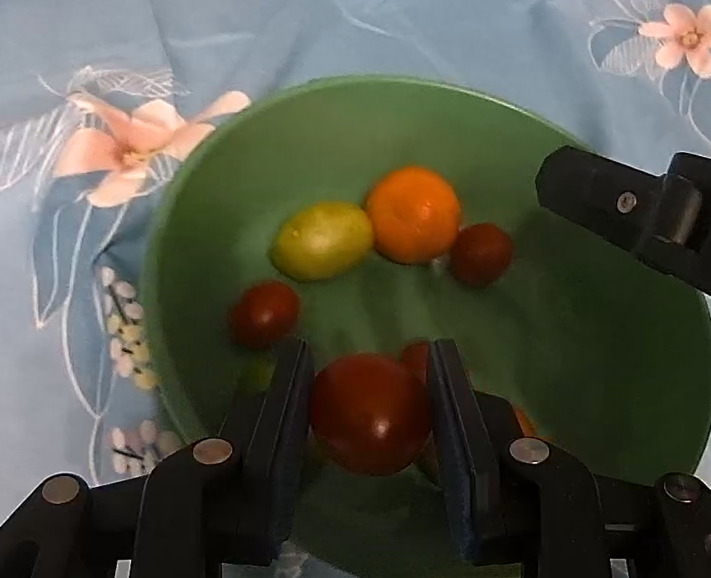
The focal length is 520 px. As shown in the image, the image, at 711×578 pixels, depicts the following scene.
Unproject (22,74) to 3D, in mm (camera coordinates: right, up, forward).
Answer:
(-224, 133, 268)

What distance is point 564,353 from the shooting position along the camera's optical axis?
0.230 m

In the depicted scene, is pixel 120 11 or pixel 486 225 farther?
pixel 120 11

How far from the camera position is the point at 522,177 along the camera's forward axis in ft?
0.766

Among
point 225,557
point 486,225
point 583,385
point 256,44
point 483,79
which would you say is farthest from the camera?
point 483,79

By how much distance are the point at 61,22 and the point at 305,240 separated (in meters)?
0.283

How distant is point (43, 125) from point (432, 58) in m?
0.285

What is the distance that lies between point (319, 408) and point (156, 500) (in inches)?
1.91

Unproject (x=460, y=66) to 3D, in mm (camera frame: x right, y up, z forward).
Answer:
(83, 174, 373)

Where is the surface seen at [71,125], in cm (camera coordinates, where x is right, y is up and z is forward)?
(-14.0, 7.5, 21.5)

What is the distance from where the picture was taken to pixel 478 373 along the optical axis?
225 millimetres

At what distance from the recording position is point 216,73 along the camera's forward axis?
0.297m

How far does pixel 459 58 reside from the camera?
1.248 feet

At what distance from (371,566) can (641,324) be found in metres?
0.156

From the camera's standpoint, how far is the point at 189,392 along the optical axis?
133 mm

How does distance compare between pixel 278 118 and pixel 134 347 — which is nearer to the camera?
pixel 134 347

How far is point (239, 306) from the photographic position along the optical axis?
0.668ft

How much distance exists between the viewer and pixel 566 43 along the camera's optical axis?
17.43 inches

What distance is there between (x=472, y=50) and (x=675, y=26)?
269mm

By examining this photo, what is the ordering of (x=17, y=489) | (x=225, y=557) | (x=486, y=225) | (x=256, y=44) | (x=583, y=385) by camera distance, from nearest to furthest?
1. (x=225, y=557)
2. (x=17, y=489)
3. (x=583, y=385)
4. (x=486, y=225)
5. (x=256, y=44)

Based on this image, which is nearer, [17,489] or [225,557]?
[225,557]

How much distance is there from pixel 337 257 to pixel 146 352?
9.1 cm

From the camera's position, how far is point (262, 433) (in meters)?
0.088
